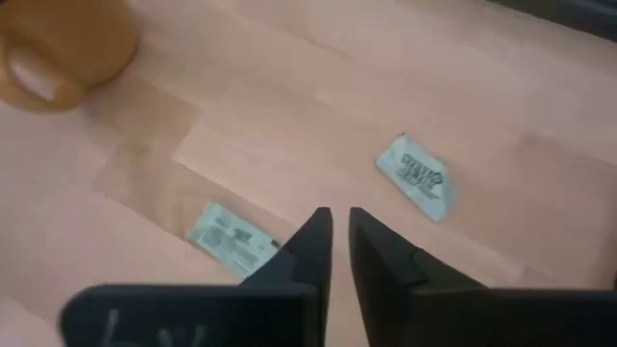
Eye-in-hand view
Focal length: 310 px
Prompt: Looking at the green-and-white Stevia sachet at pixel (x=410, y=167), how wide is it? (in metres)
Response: Something like 0.036 metres.

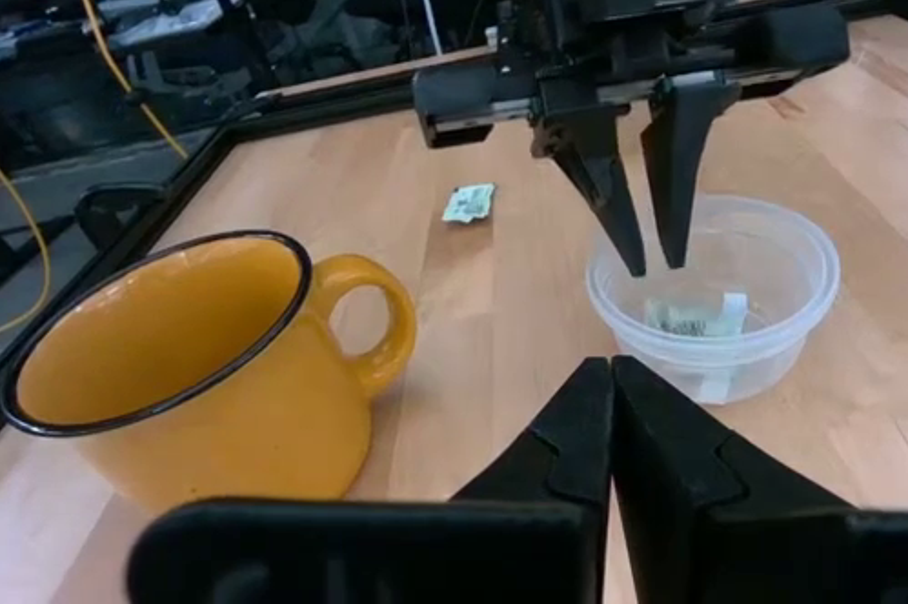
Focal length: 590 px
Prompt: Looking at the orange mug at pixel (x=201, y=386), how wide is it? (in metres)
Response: Something like 0.132 metres.

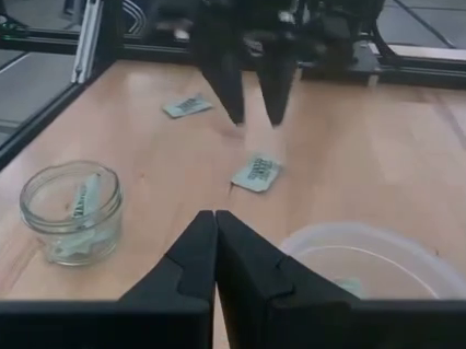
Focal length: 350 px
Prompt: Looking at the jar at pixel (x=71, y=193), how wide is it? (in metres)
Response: Something like 0.065 metres.

